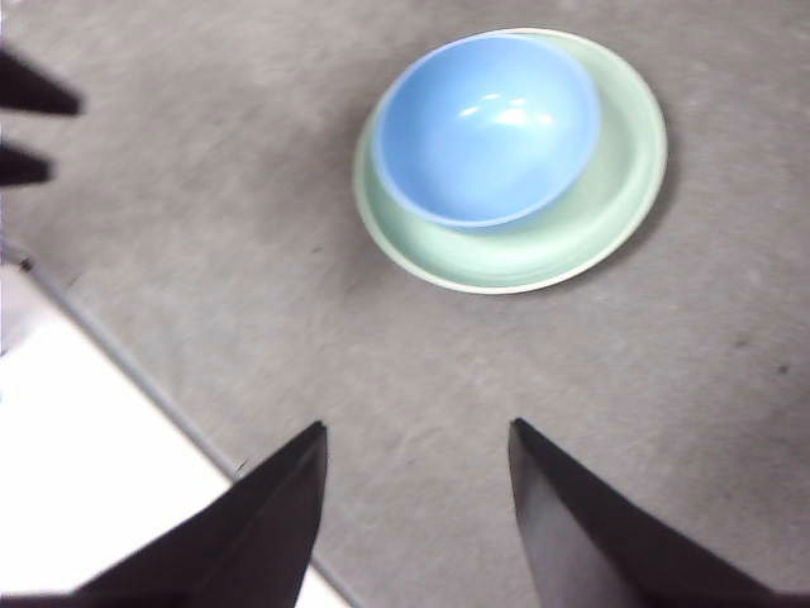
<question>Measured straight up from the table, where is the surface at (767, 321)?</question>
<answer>Its height is 0.0 centimetres.</answer>
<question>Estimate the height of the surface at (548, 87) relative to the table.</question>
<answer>Its height is 3.6 centimetres.</answer>
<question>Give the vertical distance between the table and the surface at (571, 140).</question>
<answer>It's 2.8 centimetres up.</answer>
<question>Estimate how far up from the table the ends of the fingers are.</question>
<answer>The tips are 22.5 centimetres up.</answer>
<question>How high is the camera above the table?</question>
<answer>The camera is at 34.7 centimetres.</answer>
